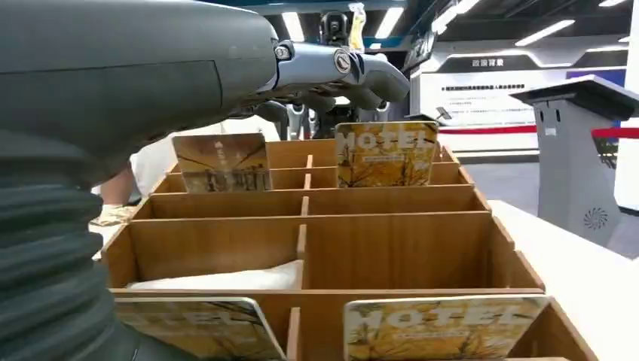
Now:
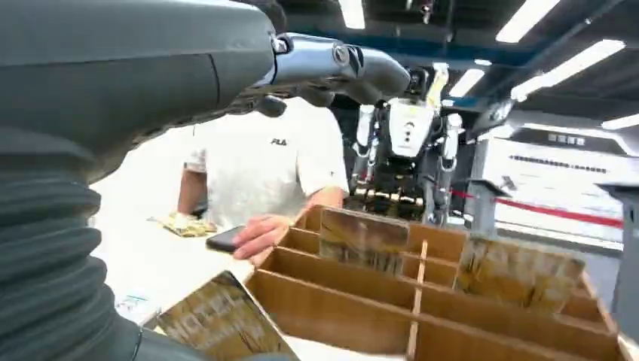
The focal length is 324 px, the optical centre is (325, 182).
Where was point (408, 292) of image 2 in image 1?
[296, 204]
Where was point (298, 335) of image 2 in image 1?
[194, 269]
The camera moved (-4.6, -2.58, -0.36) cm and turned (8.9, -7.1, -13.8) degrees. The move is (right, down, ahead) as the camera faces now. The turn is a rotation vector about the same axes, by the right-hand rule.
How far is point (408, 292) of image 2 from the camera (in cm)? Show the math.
In image 1: (296, 204)
Lens distortion: small
Without the rotation = (296, 204) rotated by (-8.9, 7.1, 13.8) degrees = (325, 252)
Parallax in x = 325 - 408 = -83 px
Pixels from centre = 325 - 325 = 0 px
Depth = (focal length · move right - pixels from centre · move ahead) / parallax = (324 · (-4.6) - 0 · (-0.36)) / (-83) = (-1490.4 - 0) / (-83) = -1490.4 / (-83) = 18.0 cm
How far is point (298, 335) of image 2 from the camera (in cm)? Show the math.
In image 1: (194, 269)
Lens distortion: small
Without the rotation = (194, 269) rotated by (-8.9, 7.1, 13.8) degrees = (211, 290)
Parallax in x = 211 - 298 = -87 px
Pixels from centre = 211 - 325 = -114 px
Depth = (focal length · move right - pixels from centre · move ahead) / parallax = (324 · (-4.6) - (-114) · (-0.36)) / (-87) = (-1490.4 - 41.04) / (-87) = -1531.44 / (-87) = 17.6 cm
